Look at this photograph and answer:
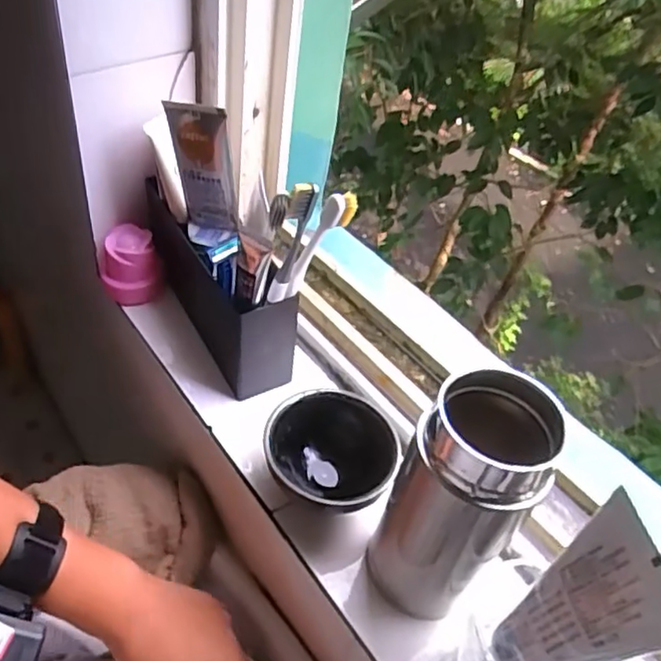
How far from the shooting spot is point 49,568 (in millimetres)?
387

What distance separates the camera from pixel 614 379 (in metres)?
2.492

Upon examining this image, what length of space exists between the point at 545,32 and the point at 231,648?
2354 millimetres

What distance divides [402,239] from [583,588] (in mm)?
2292

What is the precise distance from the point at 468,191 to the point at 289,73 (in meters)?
1.913

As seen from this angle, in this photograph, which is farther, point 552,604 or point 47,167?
point 47,167

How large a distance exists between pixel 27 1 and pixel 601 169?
195.5 centimetres

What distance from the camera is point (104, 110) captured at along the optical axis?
47.9 cm

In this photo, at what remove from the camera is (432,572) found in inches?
15.96

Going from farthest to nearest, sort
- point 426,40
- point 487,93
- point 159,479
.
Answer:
point 487,93 > point 426,40 > point 159,479

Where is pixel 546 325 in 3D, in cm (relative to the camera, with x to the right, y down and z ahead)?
(69.3, -2.6, 225.7)

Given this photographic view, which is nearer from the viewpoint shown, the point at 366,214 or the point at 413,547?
the point at 413,547

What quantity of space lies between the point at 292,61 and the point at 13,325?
103.6 centimetres

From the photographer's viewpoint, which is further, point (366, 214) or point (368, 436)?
point (366, 214)

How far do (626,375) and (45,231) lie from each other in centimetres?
204.5

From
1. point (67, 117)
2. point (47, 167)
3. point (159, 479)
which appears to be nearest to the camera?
point (159, 479)

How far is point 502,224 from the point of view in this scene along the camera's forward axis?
92.74 inches

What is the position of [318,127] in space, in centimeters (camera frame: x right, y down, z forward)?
(-1.5, -21.1, 64.4)

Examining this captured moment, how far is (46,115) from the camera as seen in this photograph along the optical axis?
3.306 feet

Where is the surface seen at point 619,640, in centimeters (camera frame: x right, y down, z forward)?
(10.8, 11.9, 27.6)

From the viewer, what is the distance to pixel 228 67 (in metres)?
0.501

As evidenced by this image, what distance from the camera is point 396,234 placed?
251.4cm

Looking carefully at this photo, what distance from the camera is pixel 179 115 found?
42.8 centimetres
